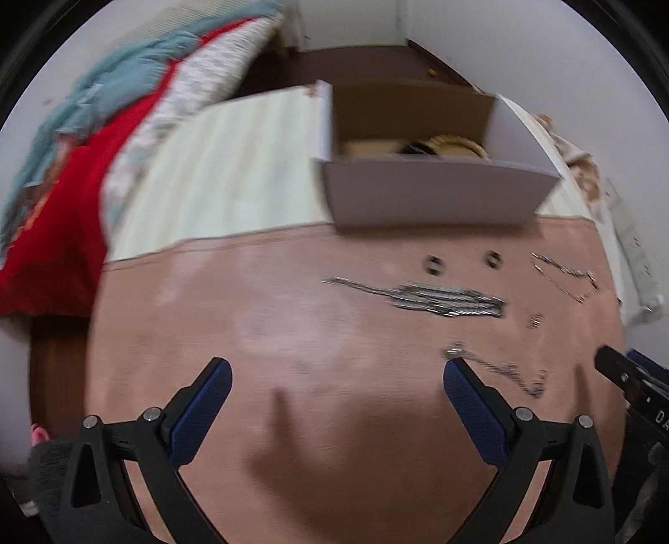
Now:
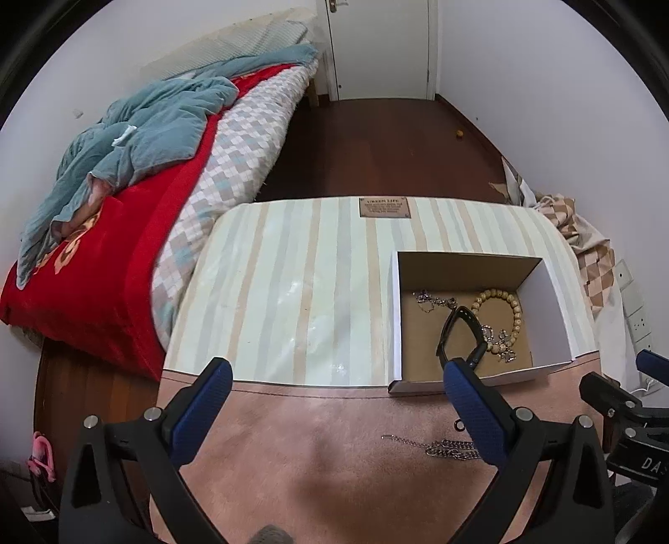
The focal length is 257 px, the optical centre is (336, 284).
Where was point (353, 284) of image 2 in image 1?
[294, 141]
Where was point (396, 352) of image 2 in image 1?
[319, 140]
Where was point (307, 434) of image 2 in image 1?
[239, 287]
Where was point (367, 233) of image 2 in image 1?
[309, 106]
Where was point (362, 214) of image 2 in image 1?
[305, 94]
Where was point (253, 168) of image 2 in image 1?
[210, 91]
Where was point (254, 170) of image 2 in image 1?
[212, 93]
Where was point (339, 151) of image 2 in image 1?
hidden
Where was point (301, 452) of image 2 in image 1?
[226, 313]
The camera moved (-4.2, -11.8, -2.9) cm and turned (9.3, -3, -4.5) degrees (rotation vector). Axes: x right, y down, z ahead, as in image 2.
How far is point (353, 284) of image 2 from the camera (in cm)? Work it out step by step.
In image 1: (294, 141)
Lens distortion: too large to triangulate
Estimated depth ≈ 30.2 cm
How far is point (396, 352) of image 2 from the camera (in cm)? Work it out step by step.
In image 1: (319, 140)
Lens distortion: too large to triangulate
Estimated depth ≈ 18.6 cm
